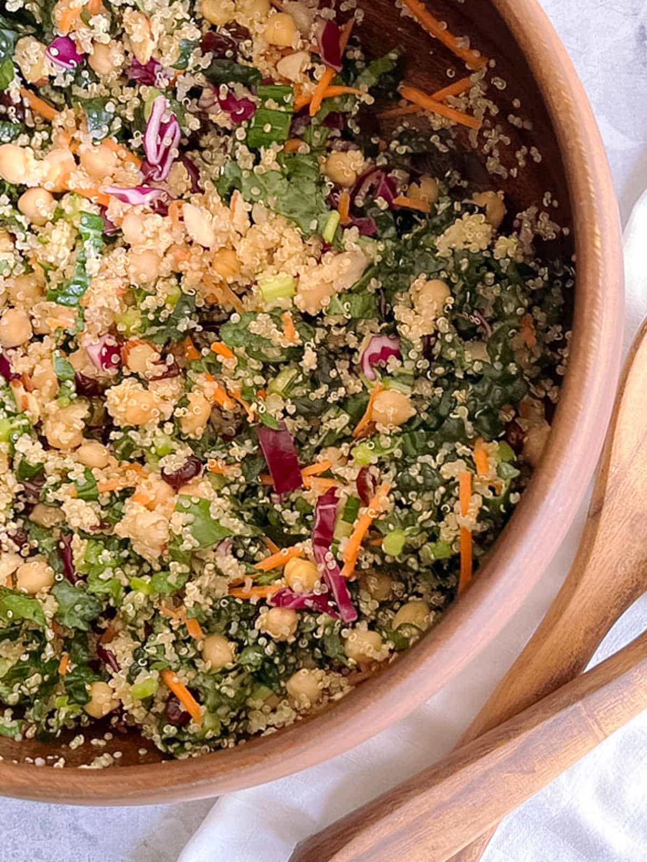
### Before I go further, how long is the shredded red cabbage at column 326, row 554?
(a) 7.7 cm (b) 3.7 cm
b

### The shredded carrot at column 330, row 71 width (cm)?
0.3 cm

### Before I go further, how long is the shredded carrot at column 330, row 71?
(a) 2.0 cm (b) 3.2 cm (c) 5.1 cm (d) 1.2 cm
b

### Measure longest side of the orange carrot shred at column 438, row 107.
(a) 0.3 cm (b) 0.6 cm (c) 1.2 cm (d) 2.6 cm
d

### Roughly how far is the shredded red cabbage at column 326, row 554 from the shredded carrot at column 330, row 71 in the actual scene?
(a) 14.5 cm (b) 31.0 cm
a

